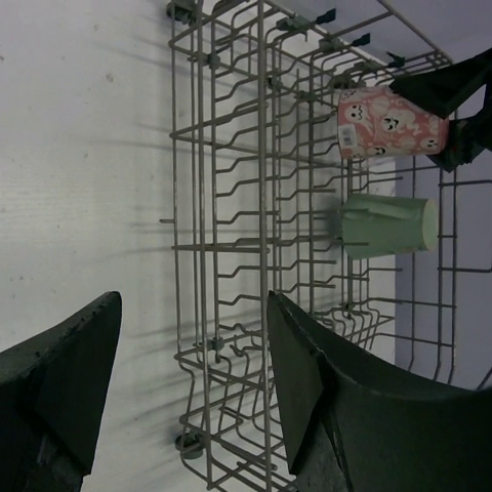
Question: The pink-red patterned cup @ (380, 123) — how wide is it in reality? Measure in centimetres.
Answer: 7.3 cm.

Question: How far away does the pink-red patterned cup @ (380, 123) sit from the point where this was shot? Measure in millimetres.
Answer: 460 mm.

